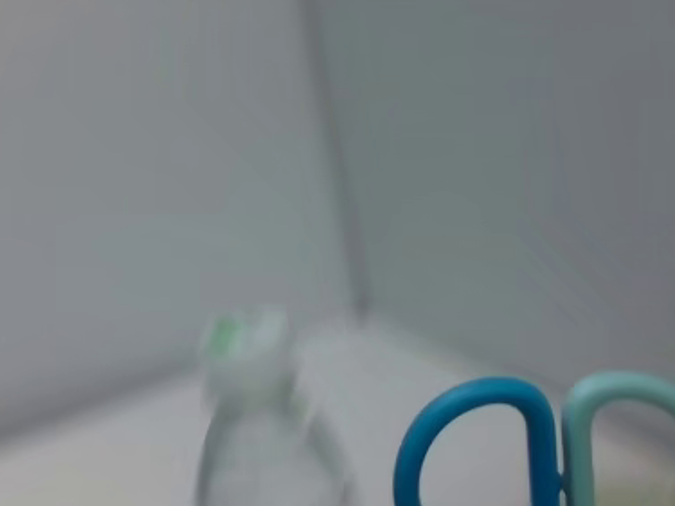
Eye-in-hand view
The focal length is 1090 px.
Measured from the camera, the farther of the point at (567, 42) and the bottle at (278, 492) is the point at (567, 42).
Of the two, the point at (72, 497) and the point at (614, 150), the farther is the point at (72, 497).
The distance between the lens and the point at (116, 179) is 31.3 inches.
